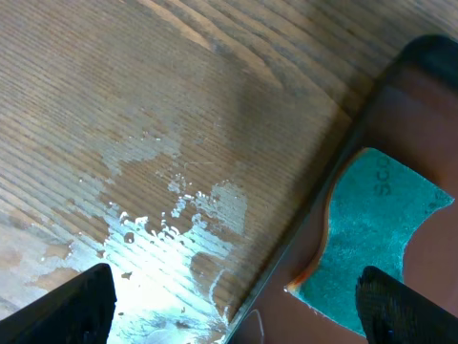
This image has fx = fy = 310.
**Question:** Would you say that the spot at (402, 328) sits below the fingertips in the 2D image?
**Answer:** Yes.

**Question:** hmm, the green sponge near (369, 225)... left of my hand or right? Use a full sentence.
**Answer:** To center on the green sponge near (369, 225), the arm must translate right.

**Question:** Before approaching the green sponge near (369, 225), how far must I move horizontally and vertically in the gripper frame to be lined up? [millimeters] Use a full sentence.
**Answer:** In the gripper's frame, pointing the fingers straight at the green sponge near (369, 225) calls for a shift of 90 mm right and 51 mm down.

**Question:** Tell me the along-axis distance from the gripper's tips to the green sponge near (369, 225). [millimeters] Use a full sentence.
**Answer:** Counting only the direction the gripper points, the green sponge near (369, 225) is ahead of the jaw tips by 100 mm.

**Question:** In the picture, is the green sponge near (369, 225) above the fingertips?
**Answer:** Yes.

